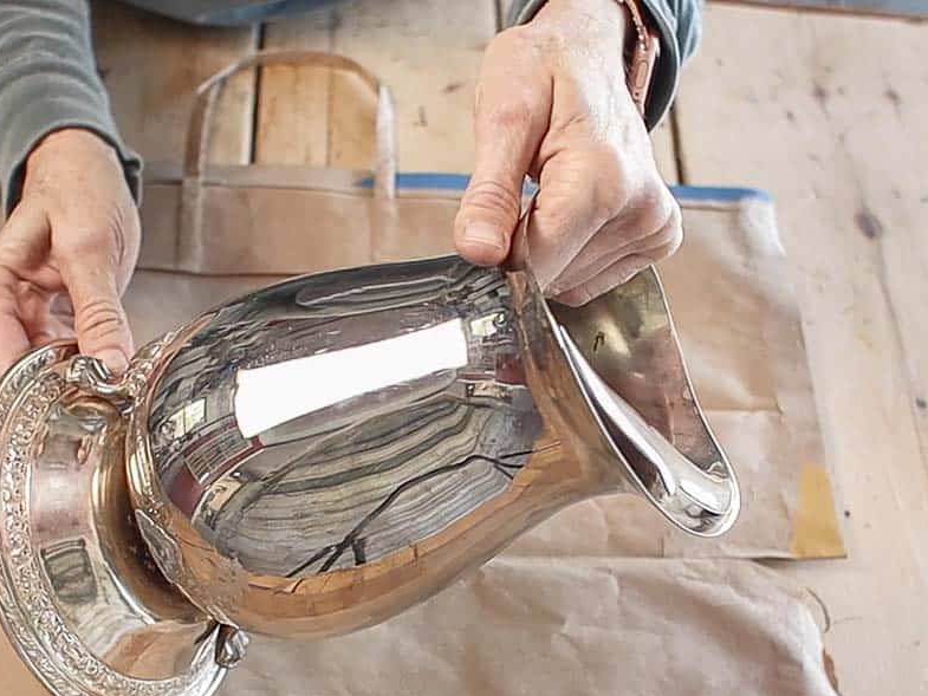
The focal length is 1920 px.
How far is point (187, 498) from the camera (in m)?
0.608
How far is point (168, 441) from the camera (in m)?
0.613
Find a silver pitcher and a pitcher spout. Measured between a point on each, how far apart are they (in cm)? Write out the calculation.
Silver pitcher: at (312, 467), depth ≈ 58.1 cm
Pitcher spout: at (648, 404), depth ≈ 61.5 cm
Difference across the image ≈ 10.8 cm
Depth difference = 61.5 - 58.1 = 3.4 cm
Straight-line distance = sqrt(difference across the image^2 + depth difference^2) = sqrt(10.8^2 + 3.4^2) = 11.3 cm
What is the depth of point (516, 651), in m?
0.756
